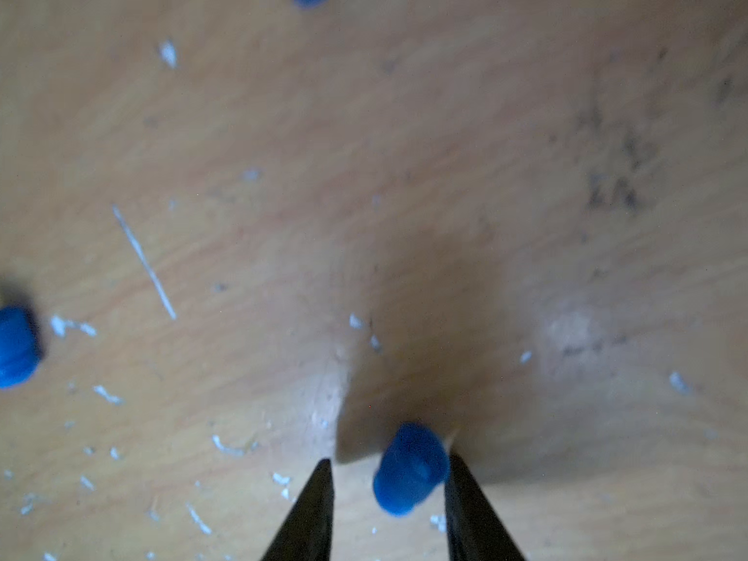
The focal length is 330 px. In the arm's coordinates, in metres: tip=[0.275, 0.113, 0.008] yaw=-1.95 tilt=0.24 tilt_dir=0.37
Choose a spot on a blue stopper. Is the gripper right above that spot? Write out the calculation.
Blue stopper: pixel (408, 468)
Spot straight below the gripper: (383, 476)
Gap right in the image ≈ 0.009 m
Gap up in the image ≈ 0.016 m
Image right, in the arm's axes = (cos(yaw), sin(yaw)) = (cos(-1.95), sin(-1.95)) = (-0.370, -0.929)
Image up, in the arm's axes = (-sin(yaw), cos(yaw)) = (0.929, -0.370)
Move = gap right × image right + gap up × image up = 0.009 × (-0.370, -0.929) + 0.016 × (0.929, -0.370) = (0.012, -0.014) m
Target = tip + move = (0.275, 0.113) + (0.012, -0.014) = (0.287, 0.099) m
Length of the move = √(0.012² + (-0.014)²) = 0.018 m
Lined up (within 0.02 m)? 0.018 < 0.02, so yes
